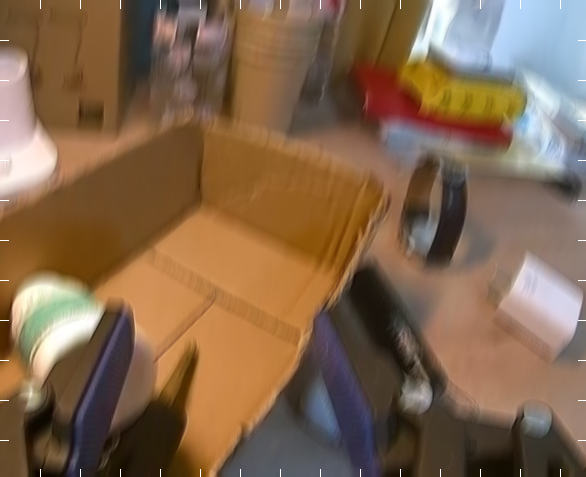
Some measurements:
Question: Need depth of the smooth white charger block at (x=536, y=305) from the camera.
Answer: Roughly 24.1 cm from the viewpoint.

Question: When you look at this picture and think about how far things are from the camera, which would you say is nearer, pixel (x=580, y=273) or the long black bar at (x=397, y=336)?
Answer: The long black bar at (x=397, y=336), I think.

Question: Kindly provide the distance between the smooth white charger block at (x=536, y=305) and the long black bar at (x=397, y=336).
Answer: About 10.5 cm, straight-line.

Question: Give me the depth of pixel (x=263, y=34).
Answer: It's roughly 29.3 cm from the lens.

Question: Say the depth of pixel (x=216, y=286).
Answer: Its depth is about 22.8 cm.

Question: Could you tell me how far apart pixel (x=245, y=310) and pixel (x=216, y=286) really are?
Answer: My estimate is 2.1 cm.

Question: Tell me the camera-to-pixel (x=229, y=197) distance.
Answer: Pixel (x=229, y=197) sits about 26.1 cm away.

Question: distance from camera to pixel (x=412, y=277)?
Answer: Around 27.6 cm.

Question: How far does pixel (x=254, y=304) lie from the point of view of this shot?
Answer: Estimated at 22.5 cm.

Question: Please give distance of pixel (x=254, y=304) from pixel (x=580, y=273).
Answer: 29.3 cm or so.

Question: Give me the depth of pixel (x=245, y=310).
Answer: I'd say 22.3 cm.

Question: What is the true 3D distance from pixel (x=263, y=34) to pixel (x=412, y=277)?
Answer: Around 20.3 cm, point to point.

